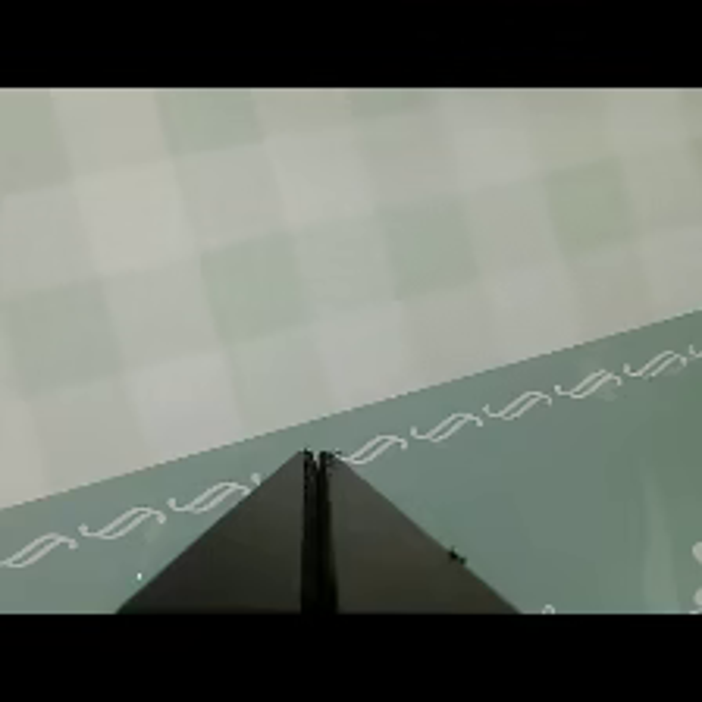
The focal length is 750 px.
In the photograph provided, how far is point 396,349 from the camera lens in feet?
1.06

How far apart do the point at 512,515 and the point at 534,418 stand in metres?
0.04

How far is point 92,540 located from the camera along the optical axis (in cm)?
29.4

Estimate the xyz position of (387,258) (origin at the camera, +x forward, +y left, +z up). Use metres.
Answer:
(0.323, -0.026, 0.045)

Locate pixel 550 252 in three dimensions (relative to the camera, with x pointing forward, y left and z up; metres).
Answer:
(0.338, -0.100, 0.050)

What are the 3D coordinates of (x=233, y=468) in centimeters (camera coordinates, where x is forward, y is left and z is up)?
(30.6, 3.8, -4.3)

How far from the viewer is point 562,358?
33.8 cm

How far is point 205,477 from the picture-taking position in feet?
1.00

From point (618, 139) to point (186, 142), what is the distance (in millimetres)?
196

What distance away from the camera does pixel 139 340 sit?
0.30m

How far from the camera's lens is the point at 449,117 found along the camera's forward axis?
1.085ft

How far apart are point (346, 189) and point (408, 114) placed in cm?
4.4

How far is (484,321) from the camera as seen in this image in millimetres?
331

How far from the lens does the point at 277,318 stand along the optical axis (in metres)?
0.31

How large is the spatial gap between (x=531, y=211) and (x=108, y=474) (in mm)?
214

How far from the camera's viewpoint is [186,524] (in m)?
0.30

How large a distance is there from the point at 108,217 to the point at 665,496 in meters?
0.27

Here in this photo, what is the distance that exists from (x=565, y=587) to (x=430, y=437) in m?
0.09
